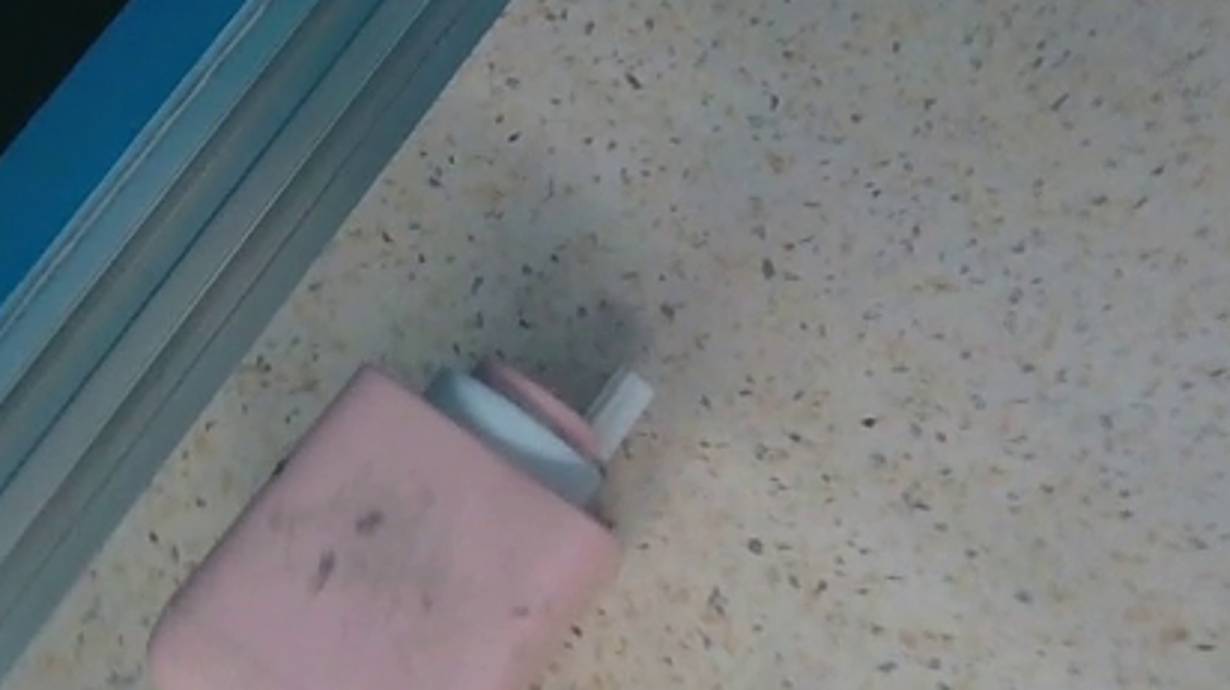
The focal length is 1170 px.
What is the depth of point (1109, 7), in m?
0.30
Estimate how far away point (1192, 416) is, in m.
0.28
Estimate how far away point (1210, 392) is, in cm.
28.7
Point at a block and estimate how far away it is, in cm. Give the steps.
Pixel: (386, 595)
Endpoints: (286, 460), (550, 650)
Size in pixels = √((550 − 286)² + (650 − 460)²) = 325 px
True size ≈ 5.2 cm
Depth = focal length × true size / size in pixels = 1170 × 5.2 / 325 = 18.7 cm
